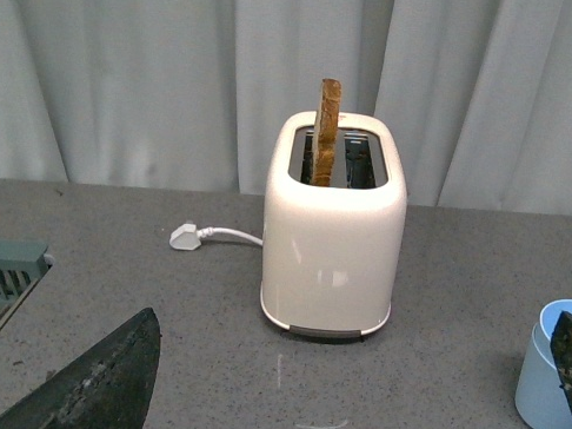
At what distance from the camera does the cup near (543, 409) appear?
The cup near (543, 409) sits about 387mm away.
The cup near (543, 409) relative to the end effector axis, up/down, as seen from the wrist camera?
A correction of 248mm down.
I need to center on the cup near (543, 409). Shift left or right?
Hmm, right.
